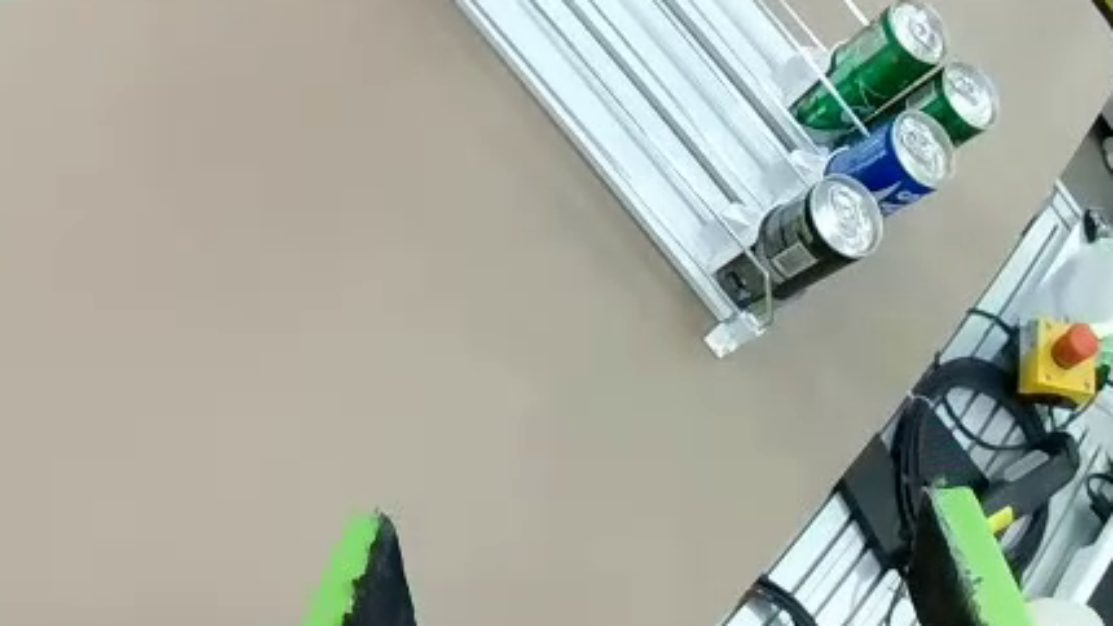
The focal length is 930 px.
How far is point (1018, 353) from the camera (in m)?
0.942
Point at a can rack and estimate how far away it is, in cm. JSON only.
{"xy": [645, 42], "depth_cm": 66.6}
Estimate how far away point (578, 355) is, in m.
0.583
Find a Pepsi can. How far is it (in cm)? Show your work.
Location: (904, 159)
Edges: (875, 131), (914, 201)
Size in pixels = √((914 - 875)² + (201 - 131)²) = 80 px
Actual size ≈ 5.0 cm
Distance = focal length · actual size / size in pixels = 930 · 5.0 / 80 = 58.1 cm
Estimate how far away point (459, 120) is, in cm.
59.6
